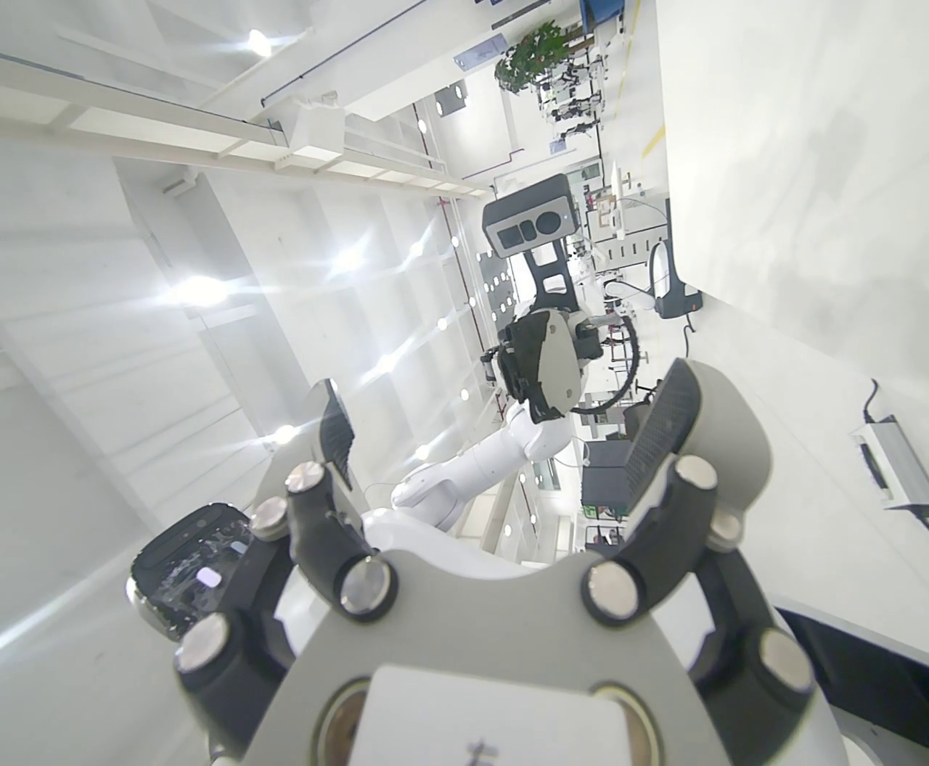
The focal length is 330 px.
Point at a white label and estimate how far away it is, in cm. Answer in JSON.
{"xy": [421, 717], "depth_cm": 4.5}
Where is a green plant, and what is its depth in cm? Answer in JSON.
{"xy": [543, 46], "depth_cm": 430.1}
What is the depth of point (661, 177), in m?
3.36
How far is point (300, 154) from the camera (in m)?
4.69
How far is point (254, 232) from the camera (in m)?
4.70
